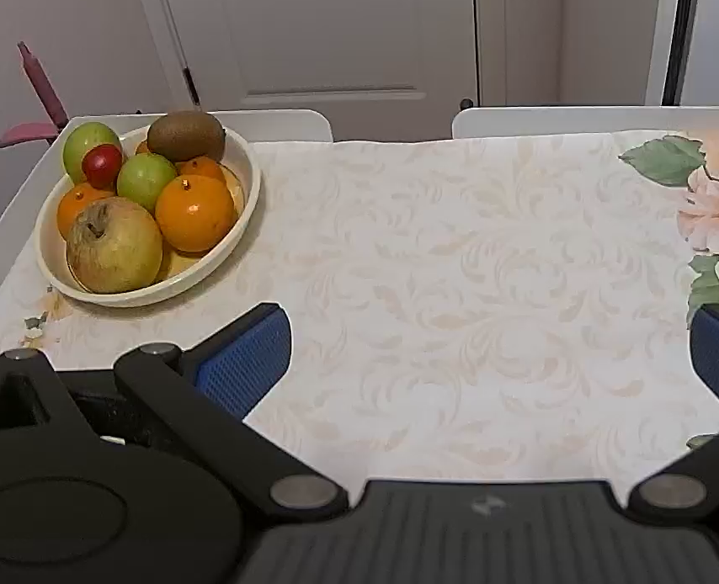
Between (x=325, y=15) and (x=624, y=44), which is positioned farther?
(x=325, y=15)

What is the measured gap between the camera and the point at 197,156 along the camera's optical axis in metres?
0.49

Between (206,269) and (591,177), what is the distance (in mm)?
296

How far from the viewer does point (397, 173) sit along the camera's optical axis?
493 mm

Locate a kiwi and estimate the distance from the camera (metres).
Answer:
[188, 135], 0.480 metres

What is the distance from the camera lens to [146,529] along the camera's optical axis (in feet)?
0.19

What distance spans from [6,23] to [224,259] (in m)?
0.85

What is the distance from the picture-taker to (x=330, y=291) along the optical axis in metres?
0.43

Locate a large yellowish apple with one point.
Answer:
[113,243]

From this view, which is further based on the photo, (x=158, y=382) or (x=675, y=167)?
(x=675, y=167)

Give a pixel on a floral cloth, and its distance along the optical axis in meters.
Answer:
(478, 266), 0.425 meters

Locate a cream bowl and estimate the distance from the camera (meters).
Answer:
(246, 202), 0.480 meters

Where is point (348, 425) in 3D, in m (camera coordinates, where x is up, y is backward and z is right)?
(-0.079, -0.367, -0.009)

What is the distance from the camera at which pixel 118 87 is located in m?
1.34

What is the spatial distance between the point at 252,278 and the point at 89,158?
163mm

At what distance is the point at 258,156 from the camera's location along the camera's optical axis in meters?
0.53

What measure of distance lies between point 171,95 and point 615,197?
140.9cm

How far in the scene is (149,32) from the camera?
1425 mm

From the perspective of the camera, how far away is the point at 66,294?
0.42 metres

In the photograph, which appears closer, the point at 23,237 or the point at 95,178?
the point at 95,178

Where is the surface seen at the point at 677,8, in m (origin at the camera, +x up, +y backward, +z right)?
(0.239, -0.446, 0.270)
